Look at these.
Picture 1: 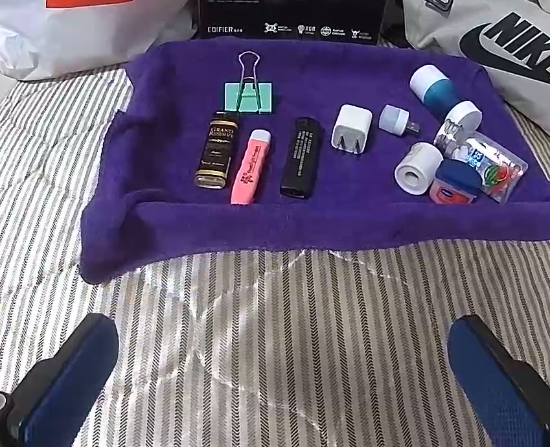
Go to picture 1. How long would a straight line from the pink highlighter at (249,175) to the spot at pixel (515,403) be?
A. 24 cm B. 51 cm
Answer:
A
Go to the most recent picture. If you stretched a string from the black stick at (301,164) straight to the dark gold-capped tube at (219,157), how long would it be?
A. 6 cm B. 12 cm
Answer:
A
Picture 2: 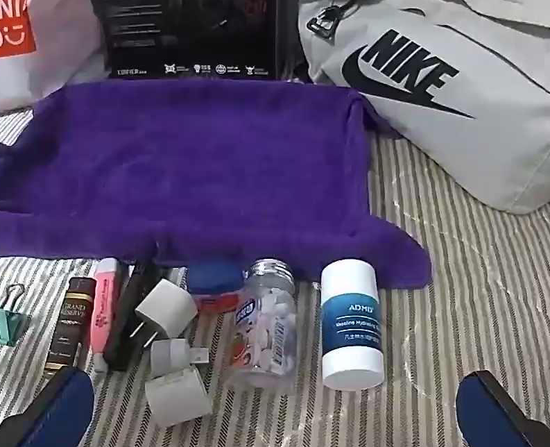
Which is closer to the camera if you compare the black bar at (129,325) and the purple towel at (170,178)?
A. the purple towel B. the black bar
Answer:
B
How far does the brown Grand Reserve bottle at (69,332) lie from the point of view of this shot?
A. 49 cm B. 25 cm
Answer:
B
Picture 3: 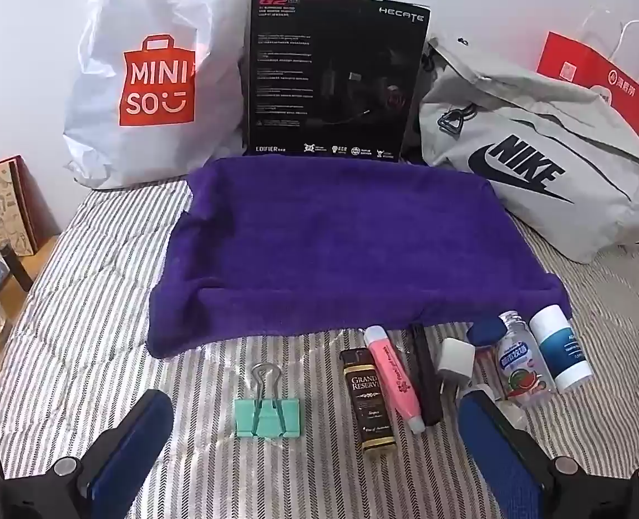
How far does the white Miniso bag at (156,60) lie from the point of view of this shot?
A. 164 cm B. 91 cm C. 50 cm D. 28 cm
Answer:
D
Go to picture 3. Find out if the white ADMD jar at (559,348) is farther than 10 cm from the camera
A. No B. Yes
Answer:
B
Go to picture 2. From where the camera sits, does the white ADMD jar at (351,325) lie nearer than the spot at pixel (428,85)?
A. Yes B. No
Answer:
A
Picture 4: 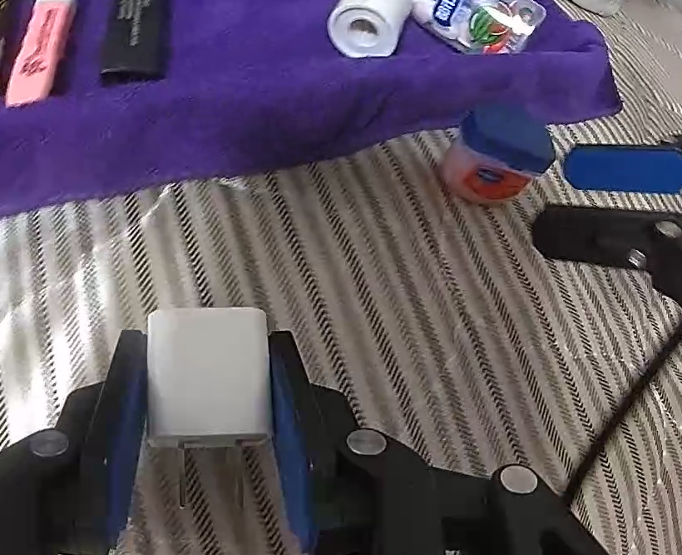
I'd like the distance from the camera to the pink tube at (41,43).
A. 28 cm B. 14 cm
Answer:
B
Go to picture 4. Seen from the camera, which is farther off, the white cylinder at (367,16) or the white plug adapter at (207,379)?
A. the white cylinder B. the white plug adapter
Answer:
A
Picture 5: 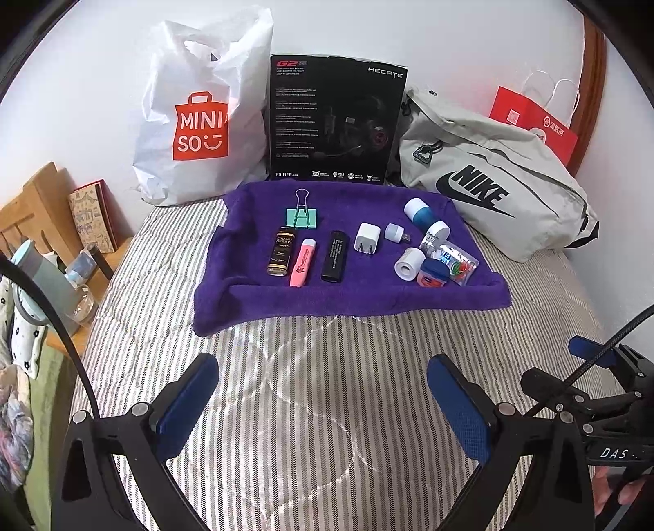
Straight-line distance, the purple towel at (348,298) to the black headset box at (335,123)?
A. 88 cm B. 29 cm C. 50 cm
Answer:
B
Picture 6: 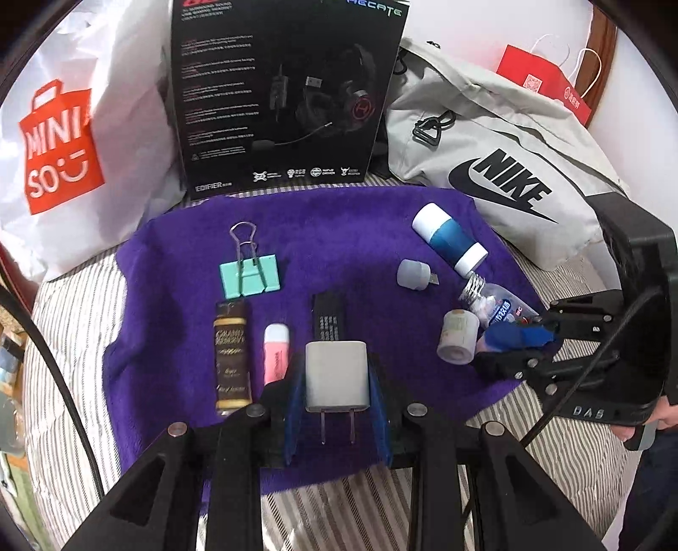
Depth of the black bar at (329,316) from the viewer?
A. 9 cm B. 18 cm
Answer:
B
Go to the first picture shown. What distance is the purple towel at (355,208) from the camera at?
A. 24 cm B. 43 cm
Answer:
A
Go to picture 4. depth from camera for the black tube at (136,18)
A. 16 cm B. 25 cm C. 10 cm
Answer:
A
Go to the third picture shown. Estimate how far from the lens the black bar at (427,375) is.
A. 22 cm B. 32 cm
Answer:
A
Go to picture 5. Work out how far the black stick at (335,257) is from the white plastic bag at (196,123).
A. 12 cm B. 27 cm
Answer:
B
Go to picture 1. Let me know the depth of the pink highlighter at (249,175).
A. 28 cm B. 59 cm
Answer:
A
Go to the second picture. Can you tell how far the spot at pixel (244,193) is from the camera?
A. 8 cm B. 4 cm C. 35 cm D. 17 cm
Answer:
C
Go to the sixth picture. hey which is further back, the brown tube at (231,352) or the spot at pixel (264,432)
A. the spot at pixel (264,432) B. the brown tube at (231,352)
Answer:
B
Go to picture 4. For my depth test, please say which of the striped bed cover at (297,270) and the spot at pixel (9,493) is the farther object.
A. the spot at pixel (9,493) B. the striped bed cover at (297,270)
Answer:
B
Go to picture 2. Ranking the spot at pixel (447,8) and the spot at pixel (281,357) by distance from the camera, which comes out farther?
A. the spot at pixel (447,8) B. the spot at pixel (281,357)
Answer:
A
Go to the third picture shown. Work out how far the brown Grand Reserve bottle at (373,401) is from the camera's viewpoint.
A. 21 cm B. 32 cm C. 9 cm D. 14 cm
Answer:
A
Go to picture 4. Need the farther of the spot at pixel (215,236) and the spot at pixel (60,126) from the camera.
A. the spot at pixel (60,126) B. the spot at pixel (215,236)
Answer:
B
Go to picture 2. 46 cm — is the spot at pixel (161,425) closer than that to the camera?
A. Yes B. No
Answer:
A
